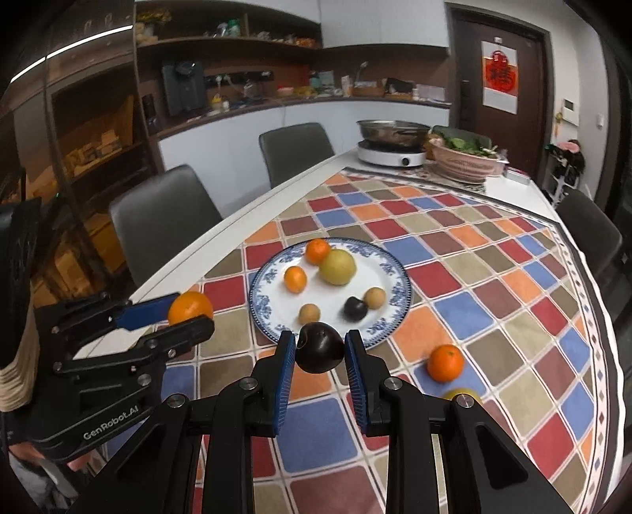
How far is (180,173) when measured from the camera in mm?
720

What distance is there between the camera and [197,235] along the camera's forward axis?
78.8cm

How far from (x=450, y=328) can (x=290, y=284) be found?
0.705 ft

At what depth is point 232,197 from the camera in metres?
1.10

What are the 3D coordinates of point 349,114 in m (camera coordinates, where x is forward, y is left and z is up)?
(1.705, -0.246, 1.309)

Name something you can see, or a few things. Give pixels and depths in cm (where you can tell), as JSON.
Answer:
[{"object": "yellow-green fruit", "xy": [452, 395]}, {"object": "dark plum", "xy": [319, 347], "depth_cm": 11.1}]

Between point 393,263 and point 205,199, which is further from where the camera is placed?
point 205,199

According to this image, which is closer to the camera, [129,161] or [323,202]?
[323,202]

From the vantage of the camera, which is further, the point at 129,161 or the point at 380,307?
the point at 129,161

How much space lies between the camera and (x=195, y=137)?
0.81 metres

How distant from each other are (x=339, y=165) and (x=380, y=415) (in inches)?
32.40

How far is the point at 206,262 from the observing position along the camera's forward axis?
0.41m

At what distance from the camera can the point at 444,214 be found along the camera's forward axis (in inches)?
18.81

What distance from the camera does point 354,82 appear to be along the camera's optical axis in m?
1.65

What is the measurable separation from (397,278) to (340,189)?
0.36 meters

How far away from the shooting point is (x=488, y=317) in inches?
10.50

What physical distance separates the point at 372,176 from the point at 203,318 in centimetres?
66.3

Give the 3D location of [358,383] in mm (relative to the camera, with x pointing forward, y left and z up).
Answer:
(79, -14, -39)
